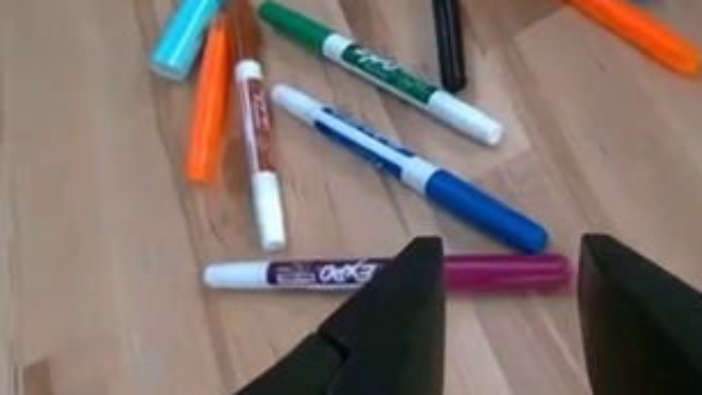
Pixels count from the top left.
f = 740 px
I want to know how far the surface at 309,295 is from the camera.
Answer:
I'd estimate 276 millimeters.
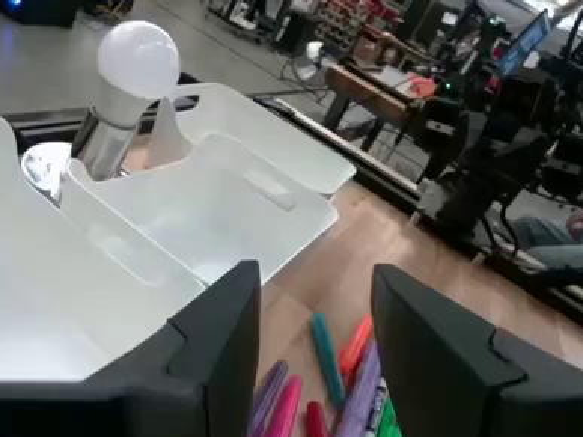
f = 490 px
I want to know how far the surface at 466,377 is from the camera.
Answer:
I'd estimate 67 millimeters.
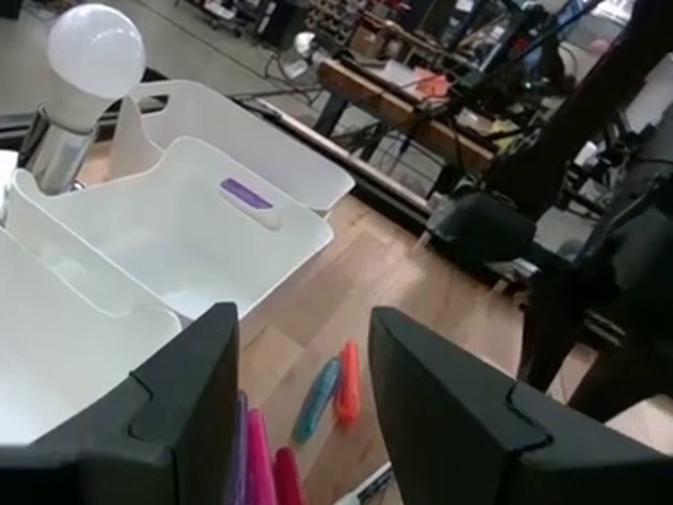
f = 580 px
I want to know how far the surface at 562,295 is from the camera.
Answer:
I'd estimate 296 millimeters.
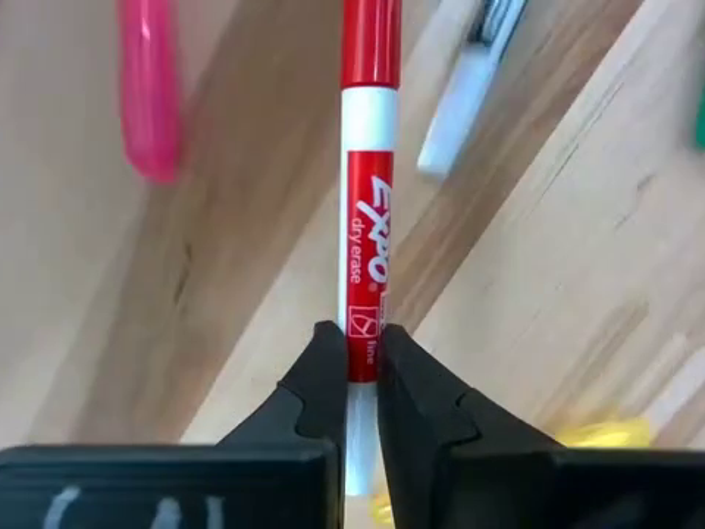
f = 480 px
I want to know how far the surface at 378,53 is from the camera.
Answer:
I'd estimate 89 millimeters.
